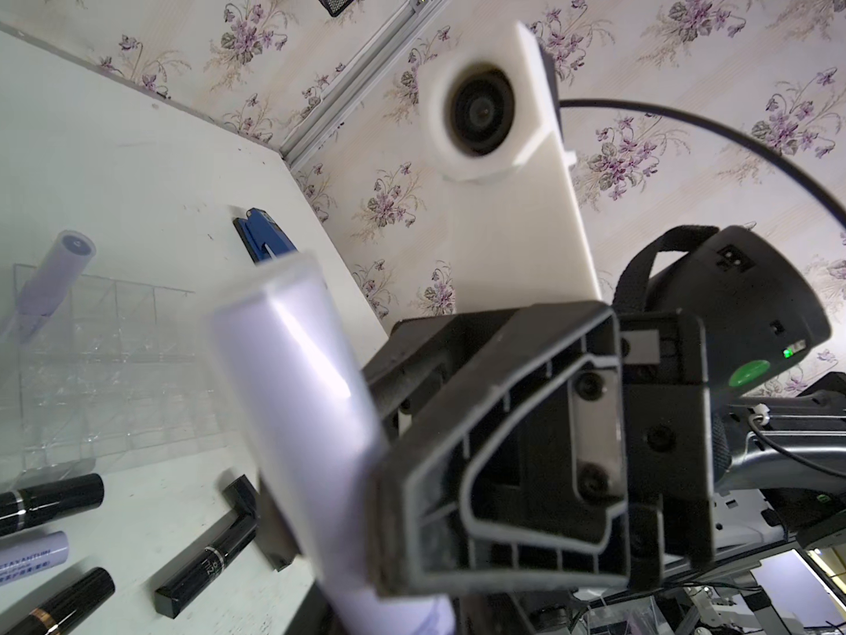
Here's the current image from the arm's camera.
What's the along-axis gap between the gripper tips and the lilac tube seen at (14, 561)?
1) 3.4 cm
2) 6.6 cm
2
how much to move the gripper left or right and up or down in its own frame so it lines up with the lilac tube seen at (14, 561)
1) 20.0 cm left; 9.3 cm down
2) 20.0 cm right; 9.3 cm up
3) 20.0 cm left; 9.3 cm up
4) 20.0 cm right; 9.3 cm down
1
